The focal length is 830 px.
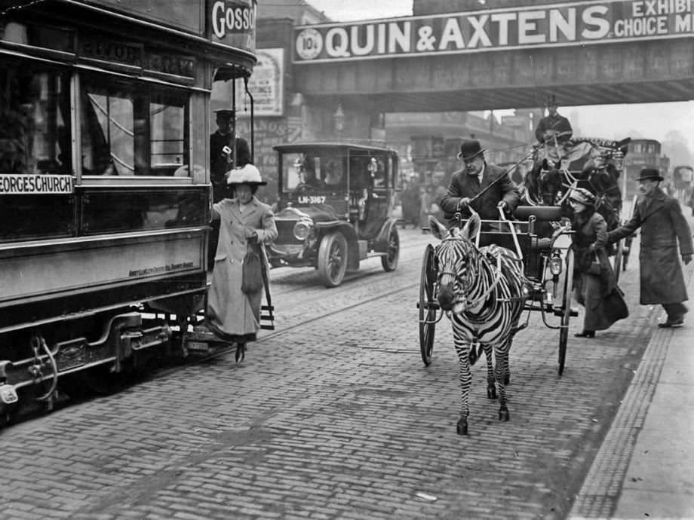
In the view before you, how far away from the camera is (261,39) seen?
29335mm

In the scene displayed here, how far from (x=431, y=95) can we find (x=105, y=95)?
23.1 m

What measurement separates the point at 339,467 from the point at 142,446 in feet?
4.55

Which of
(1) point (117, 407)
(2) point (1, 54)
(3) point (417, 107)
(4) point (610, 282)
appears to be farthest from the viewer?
(3) point (417, 107)

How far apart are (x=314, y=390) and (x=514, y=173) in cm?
2383

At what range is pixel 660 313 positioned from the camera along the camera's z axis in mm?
11547

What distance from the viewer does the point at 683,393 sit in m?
6.84

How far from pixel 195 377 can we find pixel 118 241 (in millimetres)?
1566

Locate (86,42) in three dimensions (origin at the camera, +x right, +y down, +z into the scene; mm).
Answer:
(-2015, -1683, 6456)

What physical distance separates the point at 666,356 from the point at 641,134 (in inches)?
1235

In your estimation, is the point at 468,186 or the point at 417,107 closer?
the point at 468,186

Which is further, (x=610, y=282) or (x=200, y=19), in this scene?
(x=610, y=282)

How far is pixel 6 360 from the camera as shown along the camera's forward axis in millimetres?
5951

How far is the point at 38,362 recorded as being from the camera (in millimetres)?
6134

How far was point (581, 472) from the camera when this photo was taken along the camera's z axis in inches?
203

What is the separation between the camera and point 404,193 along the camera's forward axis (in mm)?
32859

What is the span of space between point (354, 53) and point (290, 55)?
2.45m

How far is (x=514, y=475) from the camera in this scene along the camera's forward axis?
16.8 feet

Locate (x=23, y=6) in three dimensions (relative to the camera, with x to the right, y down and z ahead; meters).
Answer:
(-2.24, -1.76, 5.78)

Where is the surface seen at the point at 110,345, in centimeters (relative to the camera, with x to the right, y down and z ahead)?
(-200, 72, 705)

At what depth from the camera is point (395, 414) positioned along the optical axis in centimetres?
646

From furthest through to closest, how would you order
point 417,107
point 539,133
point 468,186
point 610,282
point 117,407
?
point 417,107 > point 539,133 > point 610,282 > point 468,186 > point 117,407

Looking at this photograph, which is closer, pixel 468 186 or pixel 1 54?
pixel 1 54
